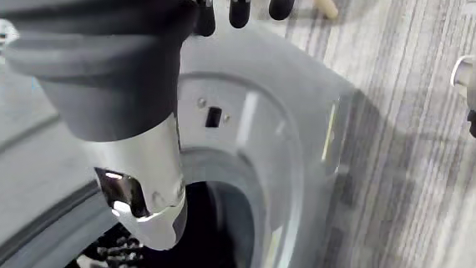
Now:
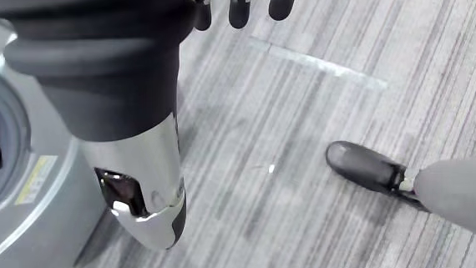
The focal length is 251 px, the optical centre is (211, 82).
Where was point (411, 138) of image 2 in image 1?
out of view
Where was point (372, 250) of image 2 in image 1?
out of view
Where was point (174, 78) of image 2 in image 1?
on the gripper
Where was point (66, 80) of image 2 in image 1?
on the gripper
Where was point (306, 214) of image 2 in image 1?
out of view
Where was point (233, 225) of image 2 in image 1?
out of view
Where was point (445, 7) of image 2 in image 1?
out of view
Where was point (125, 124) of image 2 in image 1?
on the gripper
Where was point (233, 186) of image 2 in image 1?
out of view
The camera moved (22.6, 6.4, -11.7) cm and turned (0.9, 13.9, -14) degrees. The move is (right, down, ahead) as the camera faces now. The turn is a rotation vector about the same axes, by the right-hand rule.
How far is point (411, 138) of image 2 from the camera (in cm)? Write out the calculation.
In image 1: out of view, so can't triangulate
Depth ~ 46.3 cm
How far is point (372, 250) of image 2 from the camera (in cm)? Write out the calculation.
In image 1: out of view, so can't triangulate
Depth ~ 43.8 cm
